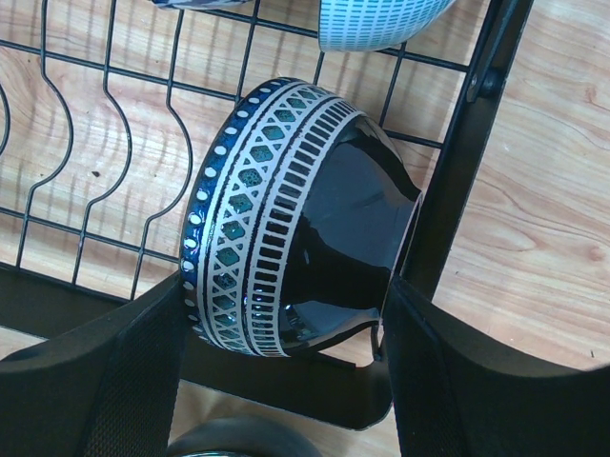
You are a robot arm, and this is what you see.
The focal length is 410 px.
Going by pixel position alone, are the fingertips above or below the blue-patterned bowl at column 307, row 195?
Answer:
below
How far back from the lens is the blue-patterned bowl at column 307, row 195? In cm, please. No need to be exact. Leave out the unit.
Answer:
11
